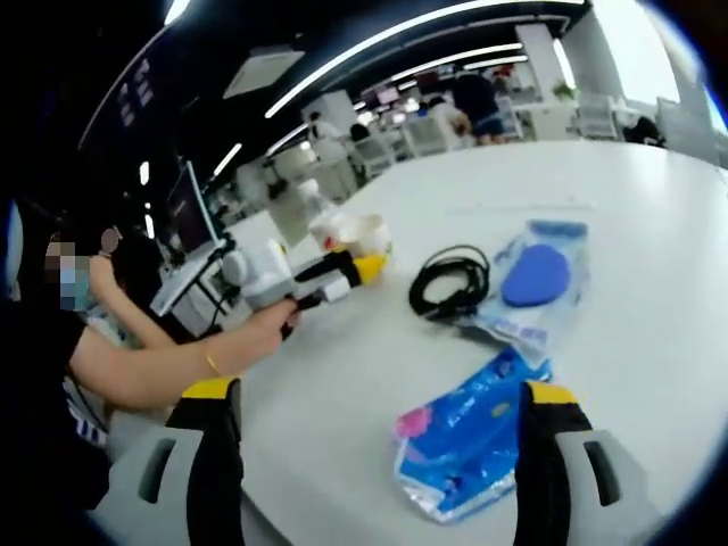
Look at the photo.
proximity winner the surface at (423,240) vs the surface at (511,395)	the surface at (511,395)
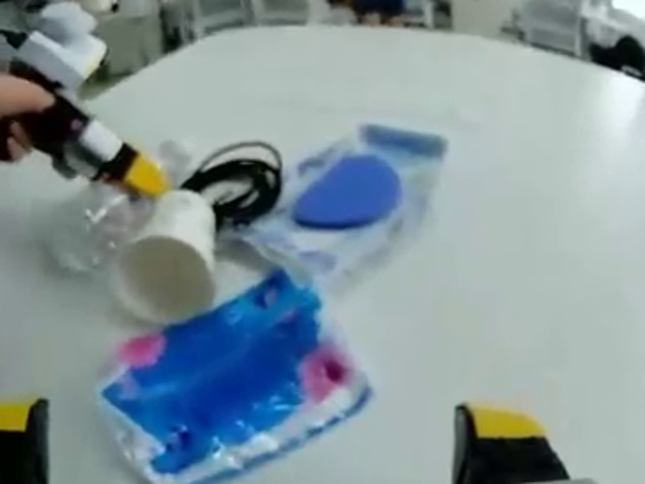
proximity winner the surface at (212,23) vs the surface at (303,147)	the surface at (303,147)
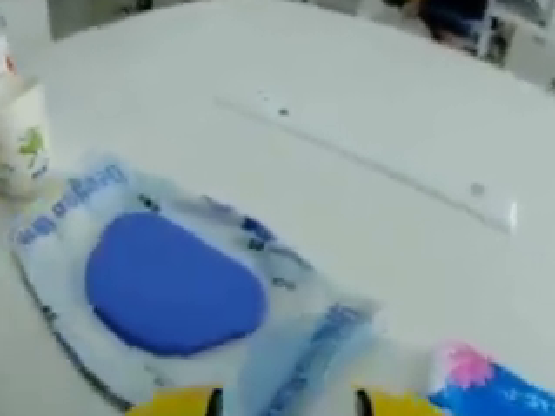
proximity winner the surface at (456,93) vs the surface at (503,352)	the surface at (503,352)
